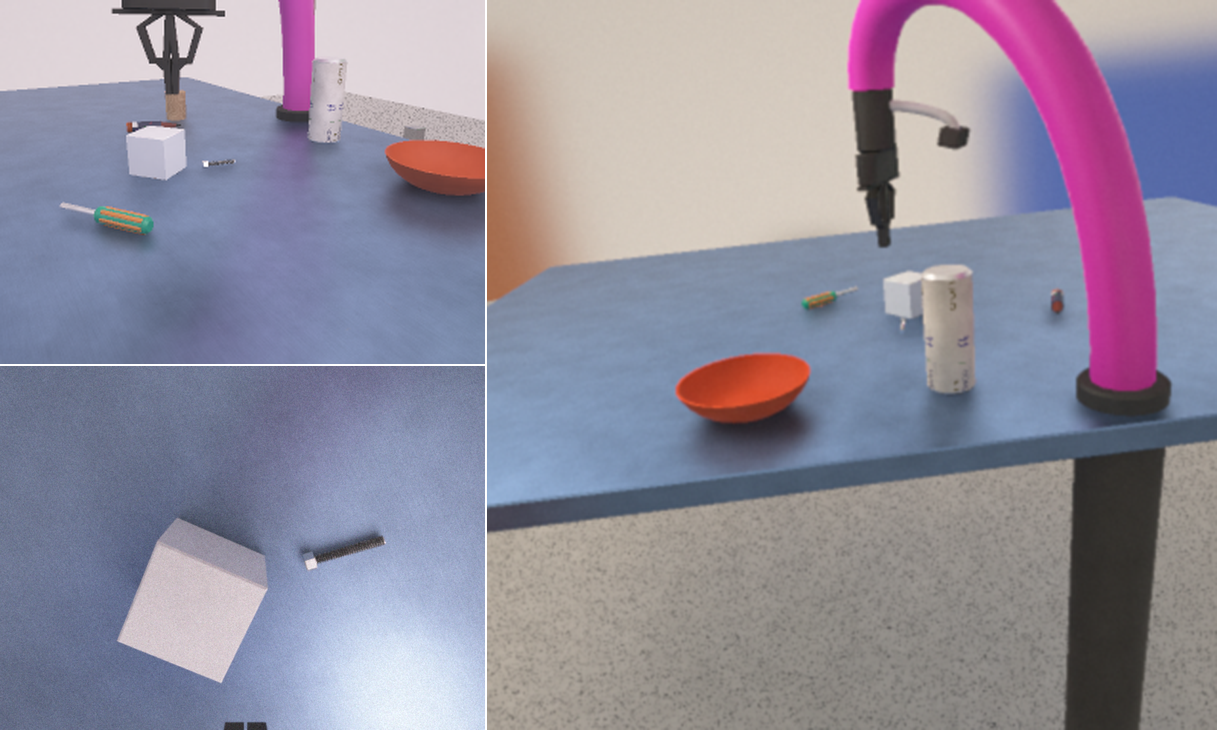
The estimated depth of the point at column 46, row 448 from the camera is 9.2 inches.
The camera is separated from the bolt at column 341, row 552 by 9.4 inches.
Of the cube at column 196, row 599 and the point at column 426, row 691, nearest the camera position is the cube at column 196, row 599.
A string stretched from the bolt at column 341, row 552 to the cube at column 196, row 599 would measure 3.5 inches.
Straight-line distance, the point at column 426, row 691 to the point at column 46, row 448: 10.5 inches.
